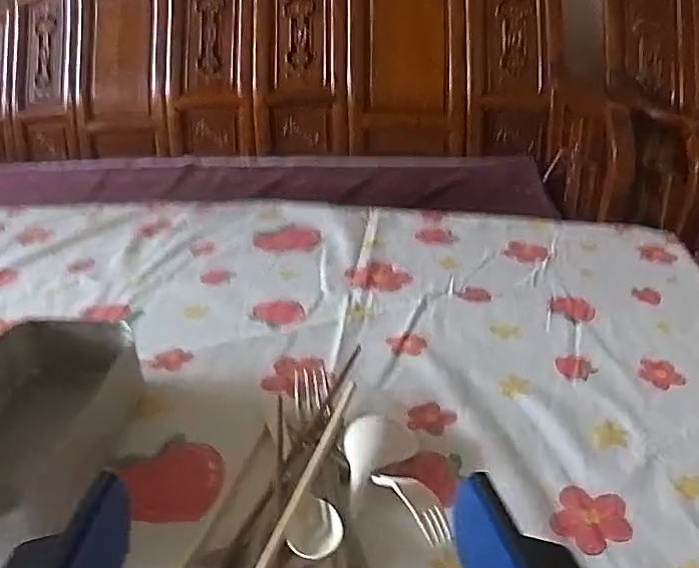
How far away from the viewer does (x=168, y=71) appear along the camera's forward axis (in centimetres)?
141.0

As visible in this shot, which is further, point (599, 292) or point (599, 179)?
point (599, 179)

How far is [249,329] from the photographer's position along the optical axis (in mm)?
538

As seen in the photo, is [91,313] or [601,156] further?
[601,156]

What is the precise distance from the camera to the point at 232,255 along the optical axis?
26.45 inches

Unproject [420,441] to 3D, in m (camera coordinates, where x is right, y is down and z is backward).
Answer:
(0.050, 0.107, -0.412)

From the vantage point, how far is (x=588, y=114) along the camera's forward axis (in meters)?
0.953

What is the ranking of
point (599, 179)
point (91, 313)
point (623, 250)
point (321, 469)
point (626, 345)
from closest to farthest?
point (321, 469) < point (626, 345) < point (91, 313) < point (623, 250) < point (599, 179)

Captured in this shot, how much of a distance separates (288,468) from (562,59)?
1198mm

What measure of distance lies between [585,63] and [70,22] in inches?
51.12

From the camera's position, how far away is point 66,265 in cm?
66.6

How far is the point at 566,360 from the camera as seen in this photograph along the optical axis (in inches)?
19.51

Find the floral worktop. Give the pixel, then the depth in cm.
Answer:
[597,357], 49.9 cm

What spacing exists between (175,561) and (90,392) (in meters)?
0.188

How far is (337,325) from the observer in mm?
545

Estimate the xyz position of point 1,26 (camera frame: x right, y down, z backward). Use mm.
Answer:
(-964, -759, -1448)

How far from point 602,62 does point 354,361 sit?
3.838 ft

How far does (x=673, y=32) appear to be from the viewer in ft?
3.960
